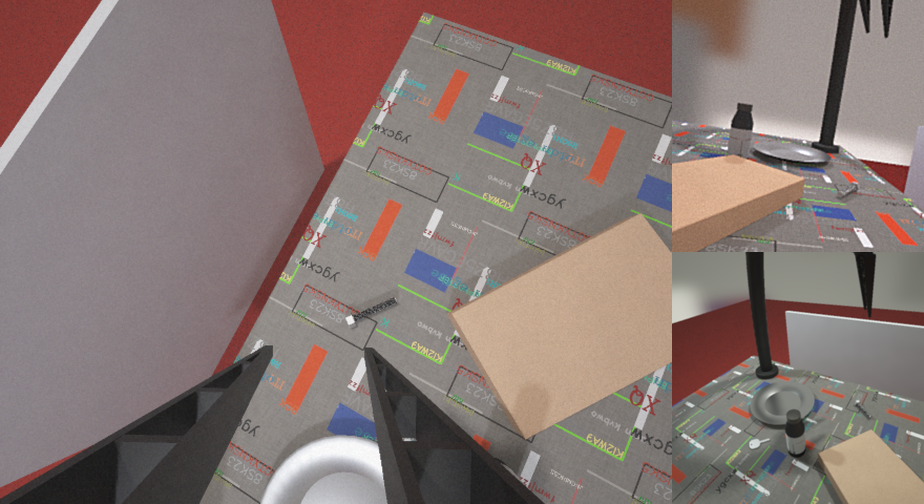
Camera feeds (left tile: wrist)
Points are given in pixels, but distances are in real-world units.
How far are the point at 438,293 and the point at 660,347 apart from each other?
231mm

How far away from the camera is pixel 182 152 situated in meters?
0.62

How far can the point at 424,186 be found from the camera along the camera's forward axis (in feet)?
1.48

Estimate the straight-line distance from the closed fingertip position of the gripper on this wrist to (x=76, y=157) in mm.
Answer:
470

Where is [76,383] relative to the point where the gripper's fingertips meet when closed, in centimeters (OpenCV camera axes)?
(-47.7, 20.0, 48.1)

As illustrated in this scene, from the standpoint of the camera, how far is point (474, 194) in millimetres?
443

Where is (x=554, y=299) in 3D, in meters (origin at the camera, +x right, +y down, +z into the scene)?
(0.244, 0.052, 0.382)

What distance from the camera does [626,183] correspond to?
1.399 ft

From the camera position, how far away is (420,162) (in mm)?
459

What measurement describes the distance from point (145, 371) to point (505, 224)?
2.835 feet

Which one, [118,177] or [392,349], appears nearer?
[392,349]

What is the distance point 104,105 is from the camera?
0.45 meters

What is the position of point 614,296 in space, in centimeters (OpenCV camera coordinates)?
(30.6, 4.9, 37.6)

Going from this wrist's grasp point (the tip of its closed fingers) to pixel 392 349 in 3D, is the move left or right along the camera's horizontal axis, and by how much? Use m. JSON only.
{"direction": "right", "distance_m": 0.078}

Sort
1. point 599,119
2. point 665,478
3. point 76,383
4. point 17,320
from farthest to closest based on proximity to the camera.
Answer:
point 76,383
point 17,320
point 599,119
point 665,478

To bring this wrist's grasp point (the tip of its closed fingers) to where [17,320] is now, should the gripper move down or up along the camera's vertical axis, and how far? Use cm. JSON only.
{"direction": "down", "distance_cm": 4.9}

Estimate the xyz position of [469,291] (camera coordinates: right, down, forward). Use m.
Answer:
(0.165, 0.048, 0.421)

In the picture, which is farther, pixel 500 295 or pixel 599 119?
pixel 599 119

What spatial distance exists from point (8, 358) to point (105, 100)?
0.39 meters

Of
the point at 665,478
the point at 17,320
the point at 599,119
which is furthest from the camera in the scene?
the point at 17,320

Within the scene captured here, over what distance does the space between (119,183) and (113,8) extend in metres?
0.23

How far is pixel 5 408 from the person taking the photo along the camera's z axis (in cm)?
52.3

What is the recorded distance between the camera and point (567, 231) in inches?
16.65

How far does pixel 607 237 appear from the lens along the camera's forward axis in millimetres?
388

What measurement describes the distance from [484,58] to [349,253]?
0.33 metres

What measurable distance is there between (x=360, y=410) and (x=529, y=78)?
1.600 feet
